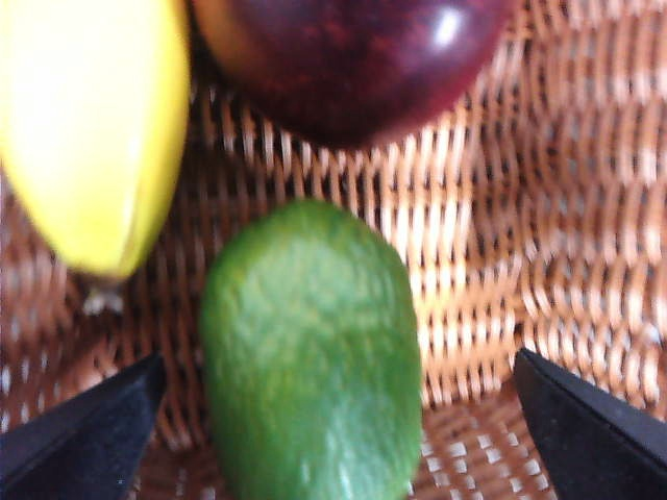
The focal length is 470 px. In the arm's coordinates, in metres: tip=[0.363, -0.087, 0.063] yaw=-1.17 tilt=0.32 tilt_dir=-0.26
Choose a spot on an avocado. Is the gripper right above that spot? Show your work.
Avocado: at (311, 355)
Spot straight below the gripper: (345, 363)
Gap right in the picture ≈ -0.012 m
Gap up in the picture ≈ 0.010 m
Picture right, in the arm's axes = (cos(yaw), sin(yaw)) = (cos(-1.17), sin(-1.17)) = (0.390, -0.921)
Picture up, in the arm's axes = (-sin(yaw), cos(yaw)) = (0.921, 0.390)
Move = gap right * picture right + gap up * picture up = -0.012 * (0.390, -0.921) + 0.010 * (0.921, 0.390) = (0.005, 0.015) m
Target = tip + move = (0.363, -0.087) + (0.005, 0.015) = (0.368, -0.072) m
Distance to move = sqrt(0.005^2 + 0.015^2) = 0.016 m
Lined up (within 0.02 m)? 0.016 < 0.02, so yes
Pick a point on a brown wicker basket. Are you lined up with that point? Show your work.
Brown wicker basket: at (490, 261)
Spot straight below the gripper: (345, 363)
Gap right in the picture ≈ 0.057 m
Gap up in the picture ≈ 0.021 m
Picture right, in the arm's axes = (cos(yaw), sin(yaw)) = (cos(-1.17), sin(-1.17)) = (0.390, -0.921)
Picture up, in the arm's axes = (-sin(yaw), cos(yaw)) = (0.921, 0.390)
Move = gap right * picture right + gap up * picture up = 0.057 * (0.390, -0.921) + 0.021 * (0.921, 0.390) = (0.042, -0.044) m
Target = tip + move = (0.363, -0.087) + (0.042, -0.044) = (0.405, -0.131) m
Distance to move = sqrt(0.042^2 + (-0.044)^2) = 0.061 m
Lined up (within 0.02 m)? 0.061 >= 0.02, so no
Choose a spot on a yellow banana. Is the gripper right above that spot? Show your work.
Yellow banana: at (95, 125)
Spot straight below the gripper: (345, 363)
Gap right in the picture ≈ -0.054 m
Gap up in the picture ≈ 0.059 m
Picture right, in the arm's axes = (cos(yaw), sin(yaw)) = (cos(-1.17), sin(-1.17)) = (0.390, -0.921)
Picture up, in the arm's axes = (-sin(yaw), cos(yaw)) = (0.921, 0.390)
Move = gap right * picture right + gap up * picture up = -0.054 * (0.390, -0.921) + 0.059 * (0.921, 0.390) = (0.033, 0.073) m
Target = tip + move = (0.363, -0.087) + (0.033, 0.073) = (0.396, -0.014) m
Distance to move = sqrt(0.033^2 + 0.073^2) = 0.080 m
Lined up (within 0.02 m)? 0.080 >= 0.02, so no
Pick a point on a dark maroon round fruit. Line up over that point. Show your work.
Dark maroon round fruit: at (349, 57)
Spot straight below the gripper: (345, 363)
Gap right in the picture ≈ -0.004 m
Gap up in the picture ≈ 0.069 m
Picture right, in the arm's axes = (cos(yaw), sin(yaw)) = (cos(-1.17), sin(-1.17)) = (0.390, -0.921)
Picture up, in the arm's axes = (-sin(yaw), cos(yaw)) = (0.921, 0.390)
Move = gap right * picture right + gap up * picture up = -0.004 * (0.390, -0.921) + 0.069 * (0.921, 0.390) = (0.062, 0.031) m
Target = tip + move = (0.363, -0.087) + (0.062, 0.031) = (0.425, -0.056) m
Distance to move = sqrt(0.062^2 + 0.031^2) = 0.069 m
Lined up already (within 0.02 m)? 0.069 >= 0.02, so no
